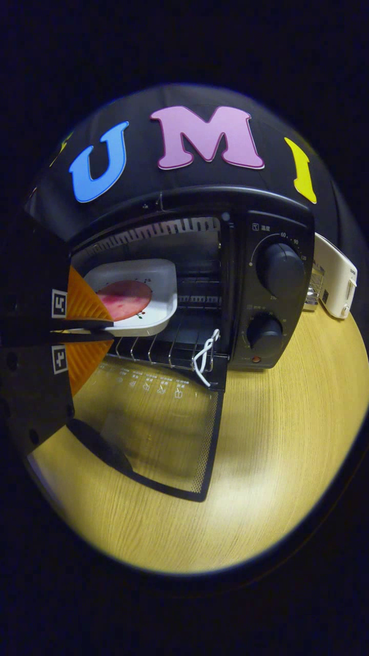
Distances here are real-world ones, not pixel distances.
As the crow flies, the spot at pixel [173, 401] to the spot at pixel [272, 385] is 15.0 centimetres.
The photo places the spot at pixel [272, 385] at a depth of 18.2 centimetres.
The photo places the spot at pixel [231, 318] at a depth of 14.5 centimetres.
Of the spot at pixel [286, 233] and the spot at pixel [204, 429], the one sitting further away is the spot at pixel [204, 429].
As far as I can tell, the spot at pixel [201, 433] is 15.5 centimetres from the camera.
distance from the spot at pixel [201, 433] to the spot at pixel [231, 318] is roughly 12.6 centimetres
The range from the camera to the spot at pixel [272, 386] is 18.0 centimetres.
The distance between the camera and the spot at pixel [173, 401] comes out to 18.3 centimetres.
